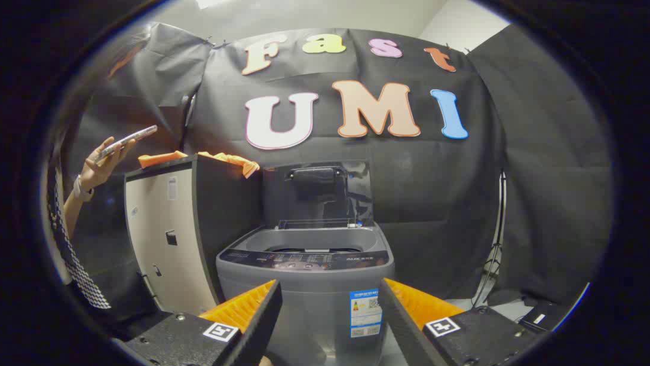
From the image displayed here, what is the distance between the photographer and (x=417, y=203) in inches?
26.48

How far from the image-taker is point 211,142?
704mm

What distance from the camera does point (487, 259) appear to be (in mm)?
648

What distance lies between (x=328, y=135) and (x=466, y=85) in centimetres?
86.1

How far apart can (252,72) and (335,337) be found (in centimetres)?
110.3

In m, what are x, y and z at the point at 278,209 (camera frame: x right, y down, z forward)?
(-0.164, 0.102, 0.670)

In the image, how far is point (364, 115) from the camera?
711 mm

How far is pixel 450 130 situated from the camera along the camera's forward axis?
2.298ft

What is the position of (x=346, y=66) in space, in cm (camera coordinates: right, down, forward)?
(8.8, -61.0, 73.0)

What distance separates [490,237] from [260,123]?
46.51 inches

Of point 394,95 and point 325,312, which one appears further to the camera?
point 394,95

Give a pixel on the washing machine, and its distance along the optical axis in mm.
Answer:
[309,291], 247 mm

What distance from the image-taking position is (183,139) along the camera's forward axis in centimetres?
70.4

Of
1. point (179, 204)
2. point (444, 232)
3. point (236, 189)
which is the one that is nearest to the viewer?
point (179, 204)

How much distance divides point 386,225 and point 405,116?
50.6cm

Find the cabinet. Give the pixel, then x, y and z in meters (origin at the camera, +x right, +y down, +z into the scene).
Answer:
(175, 237), at (-0.332, 0.125, 0.322)

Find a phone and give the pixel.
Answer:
(123, 141)

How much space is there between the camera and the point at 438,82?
2.366 feet

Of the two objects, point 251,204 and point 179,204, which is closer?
point 179,204

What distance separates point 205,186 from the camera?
0.357m
